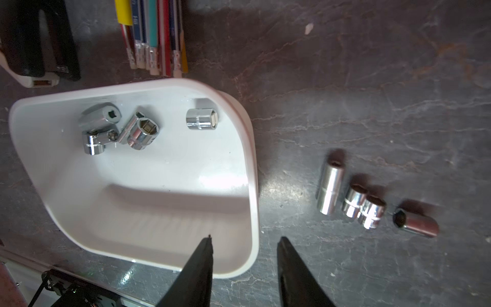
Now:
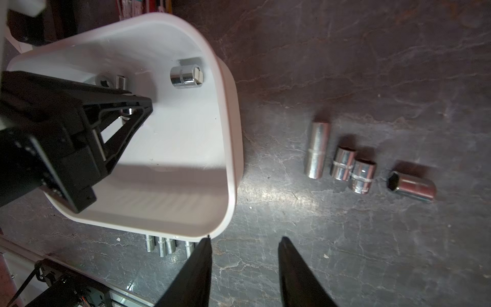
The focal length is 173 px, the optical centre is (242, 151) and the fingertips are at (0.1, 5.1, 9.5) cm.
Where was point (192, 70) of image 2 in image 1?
[209, 114]
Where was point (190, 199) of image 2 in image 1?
[206, 224]
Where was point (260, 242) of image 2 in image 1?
[271, 261]
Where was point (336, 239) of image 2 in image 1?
[342, 261]
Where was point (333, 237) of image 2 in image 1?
[340, 259]
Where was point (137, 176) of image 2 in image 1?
[148, 199]
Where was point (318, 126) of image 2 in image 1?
[332, 170]
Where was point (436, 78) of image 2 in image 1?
[446, 130]
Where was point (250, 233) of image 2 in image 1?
[262, 253]
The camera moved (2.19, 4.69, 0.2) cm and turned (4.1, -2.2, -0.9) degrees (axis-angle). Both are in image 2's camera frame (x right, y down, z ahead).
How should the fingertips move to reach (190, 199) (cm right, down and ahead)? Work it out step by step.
Match in image 1: (206, 224)
Lens distortion: small
With the camera's turn undone = (206, 224) rotated by (-4.1, 2.2, 0.9) degrees = (211, 238)
Disparity in y = 238 − 199 = 39 px
Pixels from centre = 238 − 151 = 87 px
Depth = (focal length × move down − pixels from centre × move ahead) ÷ disparity = (173 × 4.69 − 87 × 0.2) ÷ 39 = (811.37 − 17.4) ÷ 39 = 793.97 ÷ 39 = 20.4 cm
Right of the camera ≈ -6.1 cm
Down from the camera ≈ 5.3 cm
From the fingertips = (right, down, depth) − fingertips = (-6.1, 5.3, 20.4) − (0.1, 5.1, 9.5) = (-6.2, 0.2, 10.9) cm
Between the fingers? no
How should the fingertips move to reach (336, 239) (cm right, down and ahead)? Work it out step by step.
Match in image 1: (342, 261)
Lens distortion: small
With the camera's turn undone = (342, 261) rotated by (-4.1, 2.2, 0.9) degrees = (355, 284)
Disparity in y = 284 − 239 = 45 px
Pixels from centre = 284 − 151 = 133 px
Depth = (focal length × move down − pixels from centre × move ahead) ÷ disparity = (173 × 4.69 − 133 × 0.2) ÷ 45 = (811.37 − 26.6) ÷ 45 = 784.77 ÷ 45 = 17.4 cm
Right of the camera ≈ 9.5 cm
Down from the camera ≈ 8.3 cm
From the fingertips = (right, down, depth) − fingertips = (9.5, 8.3, 17.4) − (0.1, 5.1, 9.5) = (9.4, 3.2, 7.9) cm
Between the fingers? no
